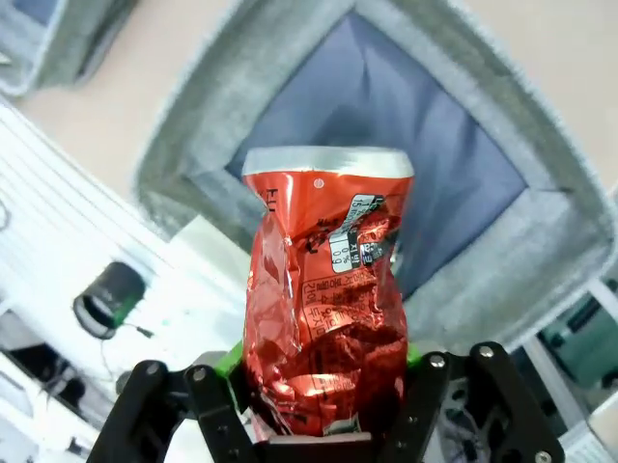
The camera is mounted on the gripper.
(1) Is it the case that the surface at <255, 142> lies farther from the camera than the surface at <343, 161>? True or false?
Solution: true
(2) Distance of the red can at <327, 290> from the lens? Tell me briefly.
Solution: Looks like 9.8 centimetres.
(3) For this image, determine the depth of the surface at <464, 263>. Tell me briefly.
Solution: 29.1 centimetres, roughly.
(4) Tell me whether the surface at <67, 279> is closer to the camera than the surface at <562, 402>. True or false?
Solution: true
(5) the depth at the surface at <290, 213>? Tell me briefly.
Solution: Roughly 9.6 centimetres.
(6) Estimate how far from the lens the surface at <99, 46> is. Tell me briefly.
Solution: Estimated at 22.8 centimetres.
